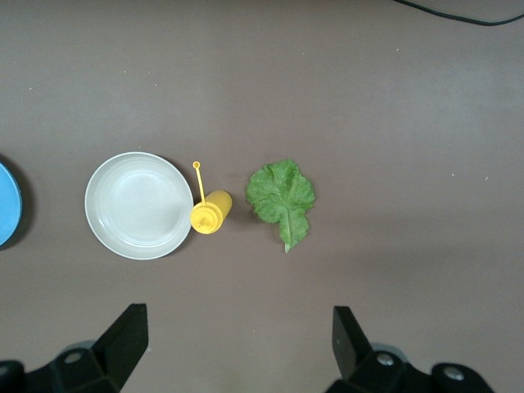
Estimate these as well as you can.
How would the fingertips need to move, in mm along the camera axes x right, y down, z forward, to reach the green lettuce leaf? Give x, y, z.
(42, -63, 408)
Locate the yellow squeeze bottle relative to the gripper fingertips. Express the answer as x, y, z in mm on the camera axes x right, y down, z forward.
(-67, -38, 278)
